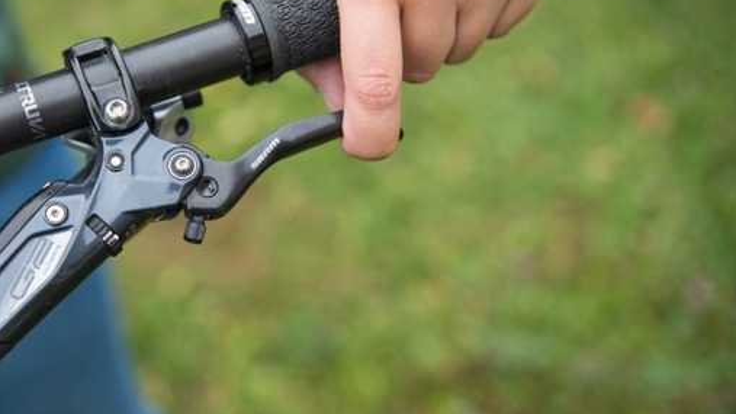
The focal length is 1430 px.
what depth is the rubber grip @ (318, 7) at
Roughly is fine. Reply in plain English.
Looks like 536 mm.
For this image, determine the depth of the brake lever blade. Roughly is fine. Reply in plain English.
518 mm from the camera.
